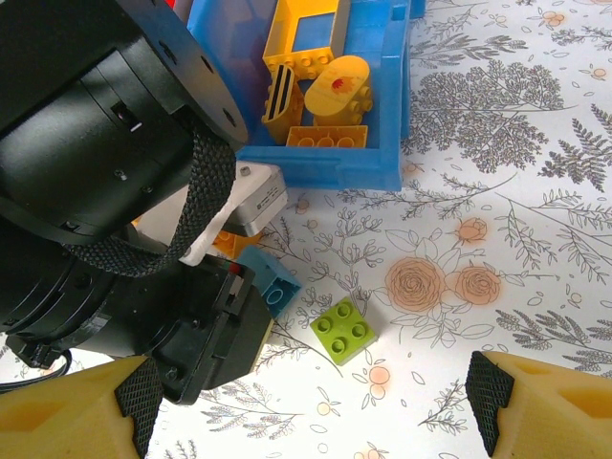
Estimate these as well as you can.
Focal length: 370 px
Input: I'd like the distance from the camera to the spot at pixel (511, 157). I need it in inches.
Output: Around 10.8 inches
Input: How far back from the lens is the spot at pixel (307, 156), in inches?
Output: Around 10.1 inches
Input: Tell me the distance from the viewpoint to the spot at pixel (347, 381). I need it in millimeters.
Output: Around 246 millimeters
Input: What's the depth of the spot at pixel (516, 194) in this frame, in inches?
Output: Around 10.4 inches
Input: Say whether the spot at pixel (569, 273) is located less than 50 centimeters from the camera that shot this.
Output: Yes
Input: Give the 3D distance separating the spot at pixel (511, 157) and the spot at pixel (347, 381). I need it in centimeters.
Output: Around 20.0 centimeters
